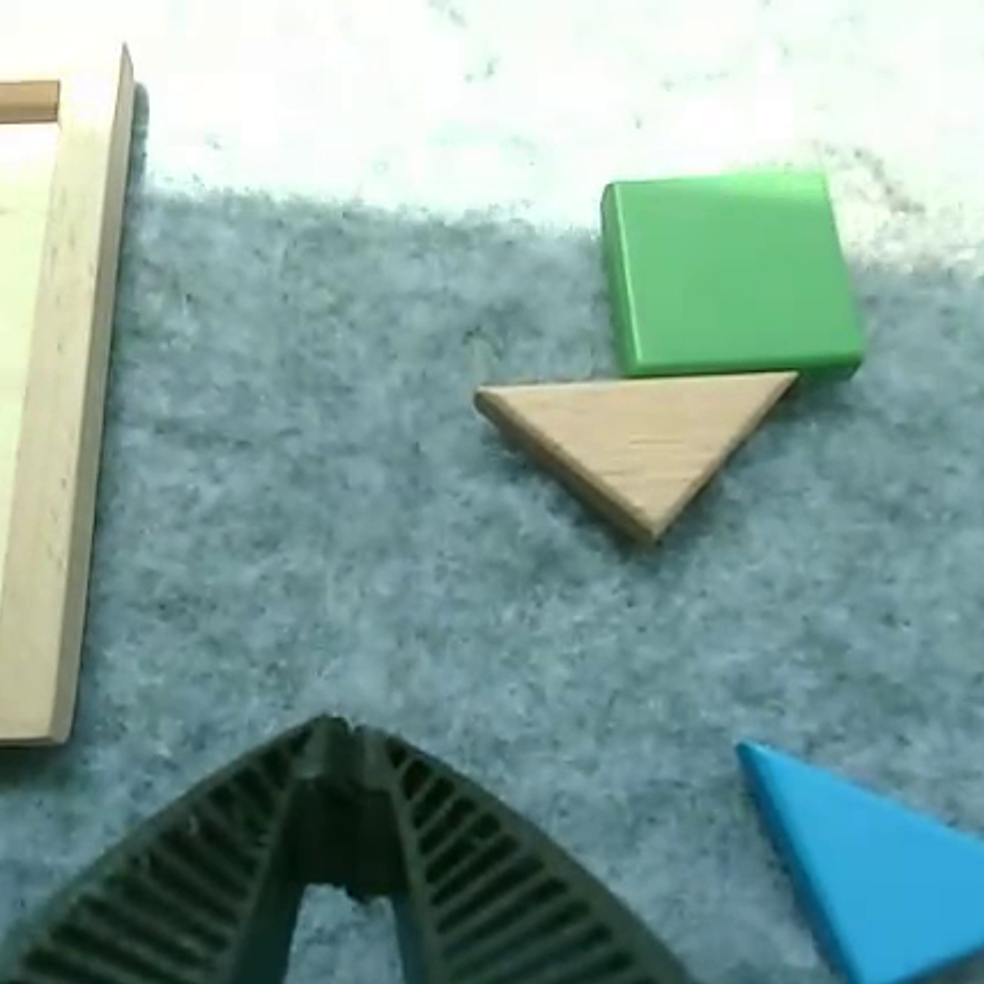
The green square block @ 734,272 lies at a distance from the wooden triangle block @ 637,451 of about 1.3 in.
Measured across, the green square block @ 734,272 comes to 1.4 in.
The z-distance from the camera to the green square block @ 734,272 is 6.3 in.
